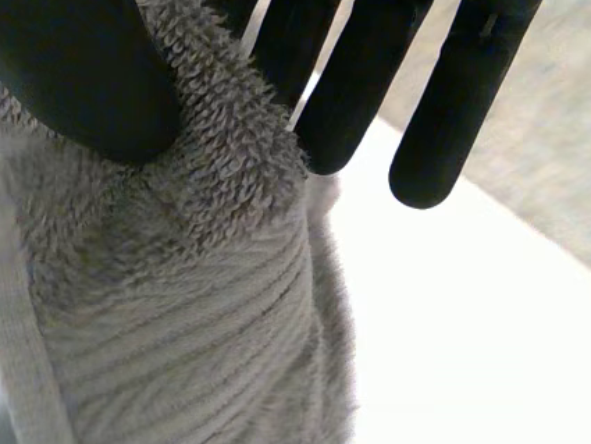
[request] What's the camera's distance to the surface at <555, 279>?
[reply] 18.9 in
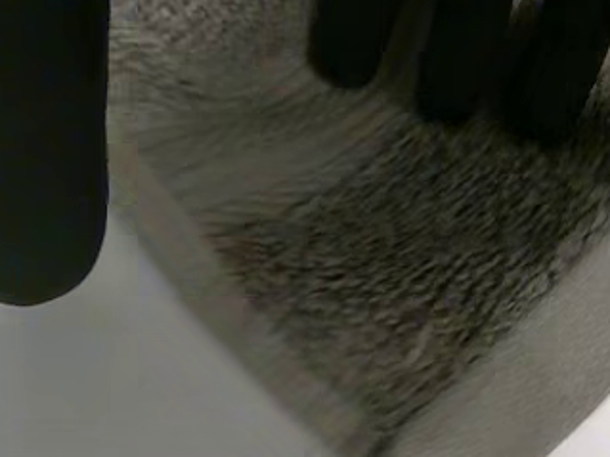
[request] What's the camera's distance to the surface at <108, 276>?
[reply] 5.0 in
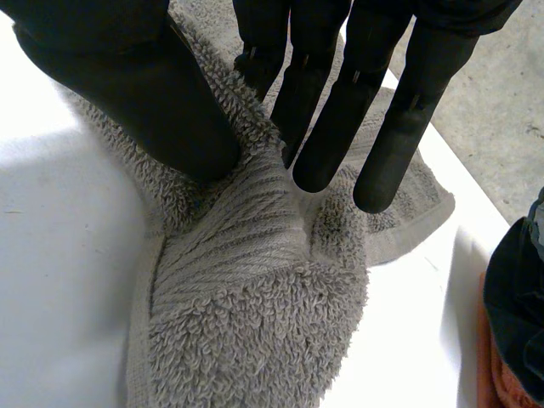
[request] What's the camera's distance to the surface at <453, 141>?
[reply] 22.5 in
